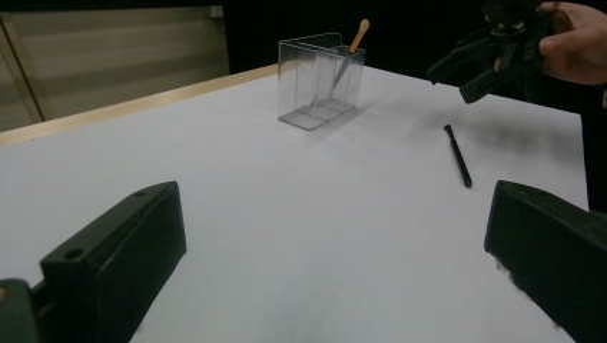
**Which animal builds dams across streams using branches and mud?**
The beaver

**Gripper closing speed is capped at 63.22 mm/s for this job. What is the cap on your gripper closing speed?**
The gripper closing speed is capped at 63.22 mm/s.

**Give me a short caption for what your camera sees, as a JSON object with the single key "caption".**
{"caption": "A white tabletop with a see-through divided holder, a thin dark stick-like tool and a hand holding a black gripper"}

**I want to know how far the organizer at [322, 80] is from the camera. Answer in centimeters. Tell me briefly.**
The depth is 38.0 cm.

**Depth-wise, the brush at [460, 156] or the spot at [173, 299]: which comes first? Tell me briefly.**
Pretty sure it's the spot at [173, 299].

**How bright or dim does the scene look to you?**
The scene is rather dimly lit, with dark areas in the background and soft shadows on the table.

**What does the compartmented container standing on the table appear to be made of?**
It appears to be made of clear plastic.

